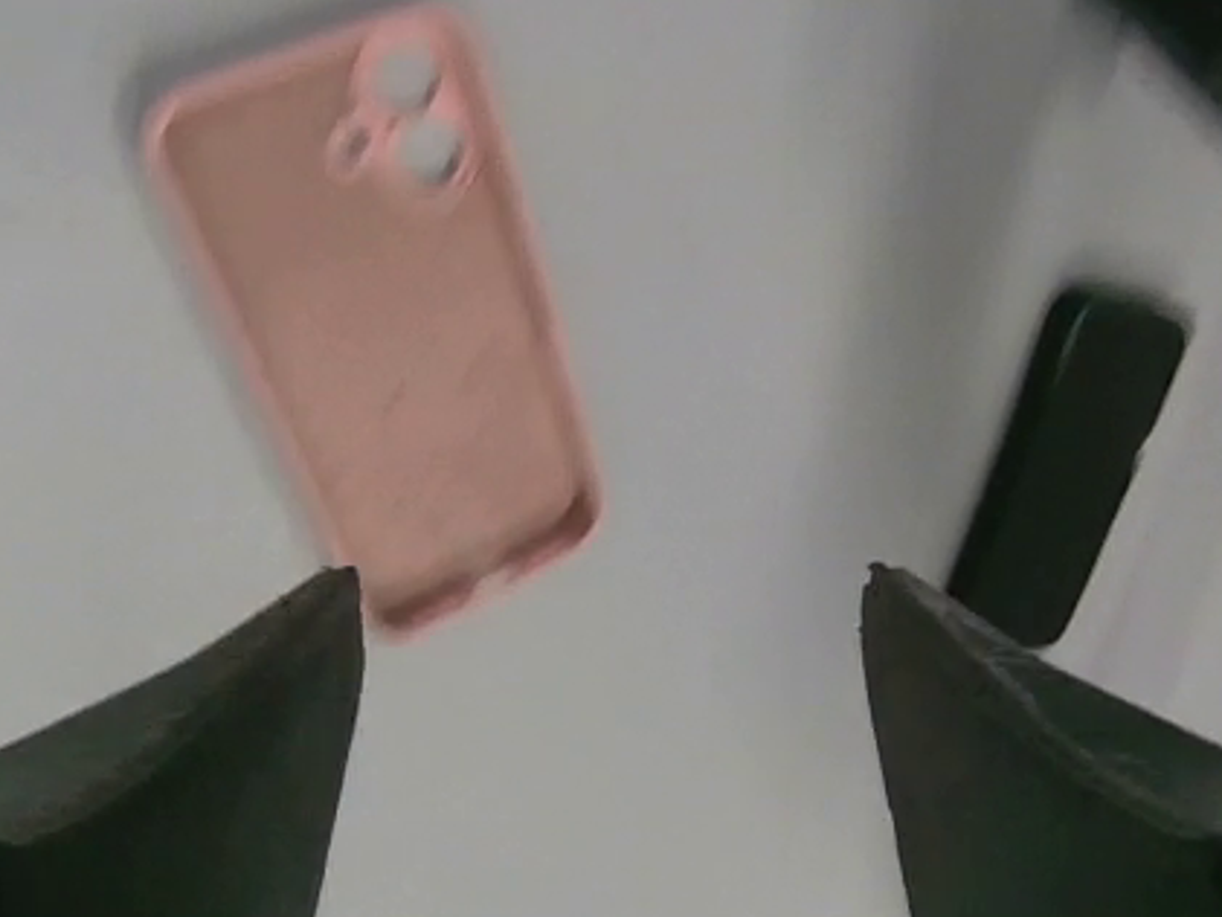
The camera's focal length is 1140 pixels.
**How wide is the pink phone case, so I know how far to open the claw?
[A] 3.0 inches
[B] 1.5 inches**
[A]

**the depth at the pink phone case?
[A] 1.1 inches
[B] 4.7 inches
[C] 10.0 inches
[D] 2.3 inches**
[C]

